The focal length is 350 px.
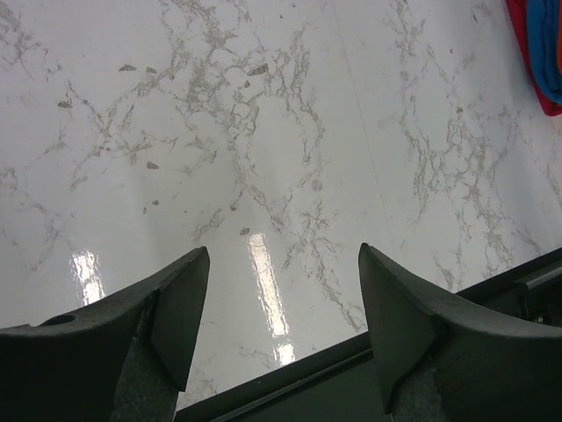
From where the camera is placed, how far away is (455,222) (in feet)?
1.442

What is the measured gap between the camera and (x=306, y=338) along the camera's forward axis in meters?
0.350

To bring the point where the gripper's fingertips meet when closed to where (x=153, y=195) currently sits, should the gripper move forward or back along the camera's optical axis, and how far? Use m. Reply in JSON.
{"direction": "forward", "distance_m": 0.159}

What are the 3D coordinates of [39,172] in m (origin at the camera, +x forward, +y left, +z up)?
(0.277, 0.201, 0.032)

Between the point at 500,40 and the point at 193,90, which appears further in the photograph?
the point at 500,40

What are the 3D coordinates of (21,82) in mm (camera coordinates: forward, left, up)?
(278, 216, 106)

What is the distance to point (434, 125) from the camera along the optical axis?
44.1 centimetres

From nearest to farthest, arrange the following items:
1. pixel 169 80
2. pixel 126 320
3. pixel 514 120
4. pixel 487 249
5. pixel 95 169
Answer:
pixel 126 320
pixel 95 169
pixel 169 80
pixel 487 249
pixel 514 120

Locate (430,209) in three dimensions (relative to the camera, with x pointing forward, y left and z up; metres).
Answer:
(0.427, -0.180, 0.003)

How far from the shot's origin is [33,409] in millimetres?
52

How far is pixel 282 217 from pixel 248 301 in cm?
8.9

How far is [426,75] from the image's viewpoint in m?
0.444

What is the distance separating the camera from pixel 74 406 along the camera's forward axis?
6.1 cm

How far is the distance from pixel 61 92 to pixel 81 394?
0.305 metres

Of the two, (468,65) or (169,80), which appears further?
(468,65)

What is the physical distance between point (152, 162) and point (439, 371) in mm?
294

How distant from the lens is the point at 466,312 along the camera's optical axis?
0.079 m

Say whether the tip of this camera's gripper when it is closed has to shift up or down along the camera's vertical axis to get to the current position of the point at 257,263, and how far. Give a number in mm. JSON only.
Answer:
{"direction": "down", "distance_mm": 31}

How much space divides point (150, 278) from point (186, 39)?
11.83 inches

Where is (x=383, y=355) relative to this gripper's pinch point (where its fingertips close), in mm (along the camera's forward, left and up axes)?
(-35, -34, -29)

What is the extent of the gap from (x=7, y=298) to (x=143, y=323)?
257 millimetres

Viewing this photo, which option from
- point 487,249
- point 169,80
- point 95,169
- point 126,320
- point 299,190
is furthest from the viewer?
point 487,249

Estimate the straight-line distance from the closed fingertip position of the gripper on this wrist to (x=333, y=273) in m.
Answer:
0.230

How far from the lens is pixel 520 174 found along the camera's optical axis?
0.495 metres

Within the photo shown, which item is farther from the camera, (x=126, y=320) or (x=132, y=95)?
(x=132, y=95)

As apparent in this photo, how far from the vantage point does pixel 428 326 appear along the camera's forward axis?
7.8 cm

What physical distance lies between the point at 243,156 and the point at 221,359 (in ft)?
0.635
